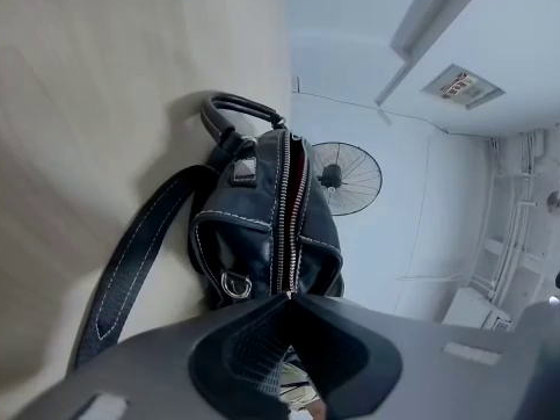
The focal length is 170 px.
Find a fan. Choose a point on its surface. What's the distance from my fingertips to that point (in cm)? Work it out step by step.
Where the fingertips would meet: at (298, 290), depth: about 11.0 cm
Fan: at (349, 175), depth: about 129.9 cm
Forward = object depth - fingertip depth = 129.9 - 11.0 = 118.9 cm
Right of the fingertips: about 47.6 cm
Down from the fingertips: about -32.0 cm
Distance = sqrt(forward^2 + right^2 + down^2) = sqrt(118.9^2 + 47.6^2 + (-32.0)^2) = 132.0 cm
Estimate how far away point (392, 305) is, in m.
1.73
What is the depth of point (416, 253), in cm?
162.1
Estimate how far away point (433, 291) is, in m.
1.67
